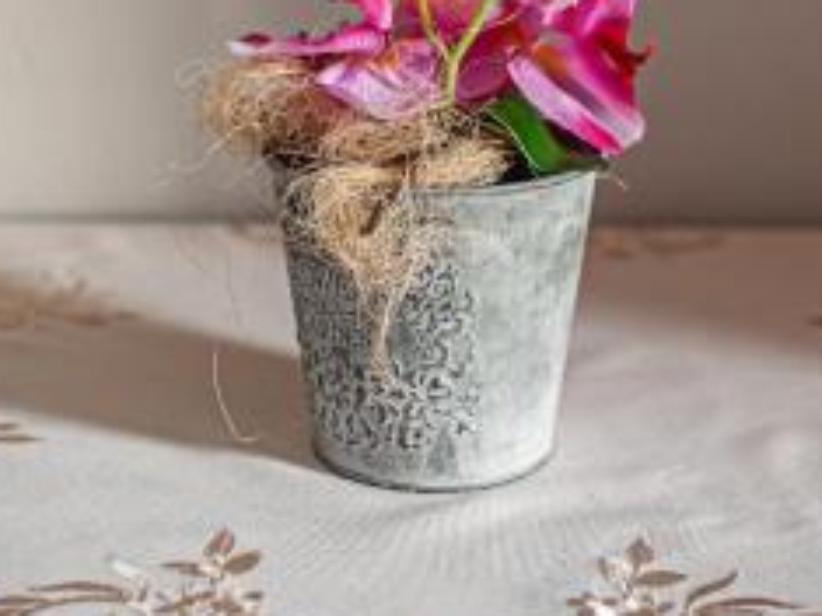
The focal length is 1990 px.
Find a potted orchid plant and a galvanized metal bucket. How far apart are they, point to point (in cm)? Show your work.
Potted orchid plant: pixel (445, 152), depth: about 72.8 cm
Galvanized metal bucket: pixel (449, 341), depth: about 74.6 cm
Offset across the image: about 7.1 cm
Depth offset = 74.6 - 72.8 = 1.8 cm
Straight-line distance = sqrt(offset across the image^2 + depth offset^2) = sqrt(7.1^2 + 1.8^2) = 7.3 cm
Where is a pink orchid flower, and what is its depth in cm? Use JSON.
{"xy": [358, 68], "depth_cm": 73.0}
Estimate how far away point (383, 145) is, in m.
0.728
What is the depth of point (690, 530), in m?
0.734
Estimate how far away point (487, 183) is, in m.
0.738
